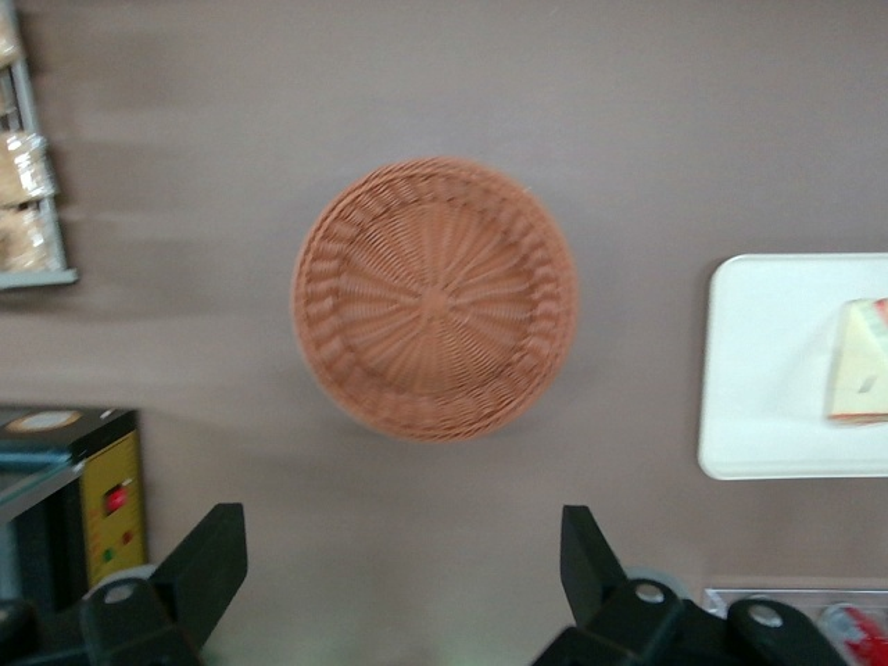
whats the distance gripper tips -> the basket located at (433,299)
17 in

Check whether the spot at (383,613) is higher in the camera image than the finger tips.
no

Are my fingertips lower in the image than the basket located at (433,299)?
yes

